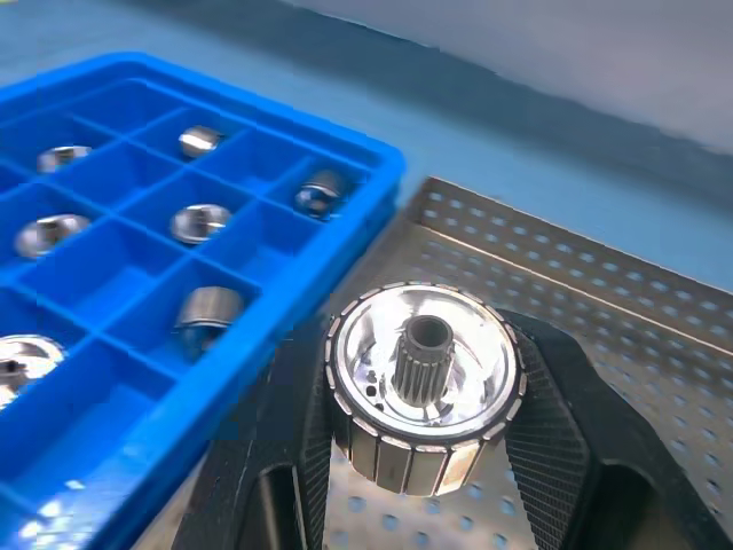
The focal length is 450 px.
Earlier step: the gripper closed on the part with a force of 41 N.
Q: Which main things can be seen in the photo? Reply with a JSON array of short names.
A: ["blue divided tray", "shiny metal parts", "ribbed metal part", "black gripper fingers", "perforated metal tray"]
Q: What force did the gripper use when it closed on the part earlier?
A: The gripper closed with a force of 41 N.
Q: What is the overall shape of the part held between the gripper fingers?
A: It is cylindrical, with a round rim and a post in its centre.
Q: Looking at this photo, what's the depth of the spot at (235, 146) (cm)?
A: 30.3 cm
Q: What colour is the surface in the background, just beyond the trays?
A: The surface beyond the trays is blue.
